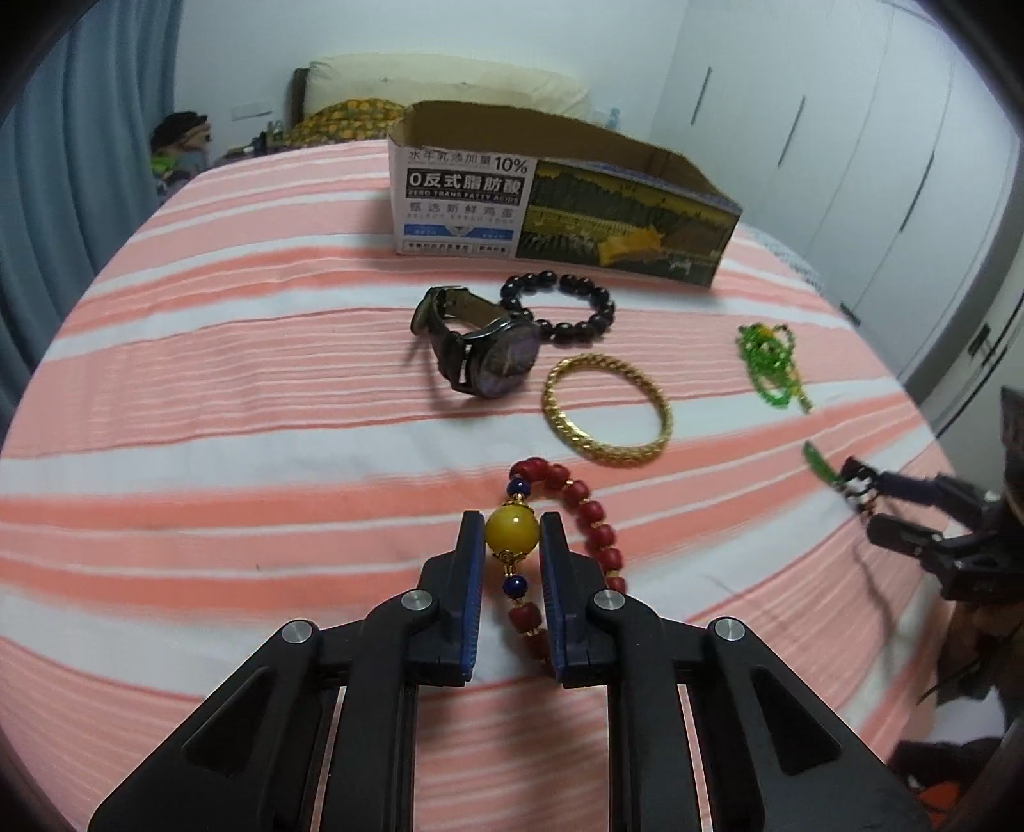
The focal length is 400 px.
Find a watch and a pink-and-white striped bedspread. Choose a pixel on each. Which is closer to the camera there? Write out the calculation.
Watch: pixel (488, 362), depth ≈ 16.0 cm
Pink-and-white striped bedspread: pixel (236, 446), depth ≈ 13.8 cm
Compare the depths: 13.8 < 16.0
Closer: pink-and-white striped bedspread
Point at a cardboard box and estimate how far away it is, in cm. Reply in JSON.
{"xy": [485, 180], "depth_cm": 22.2}
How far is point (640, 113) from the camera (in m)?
2.087
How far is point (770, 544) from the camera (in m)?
0.154
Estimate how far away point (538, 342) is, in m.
0.177
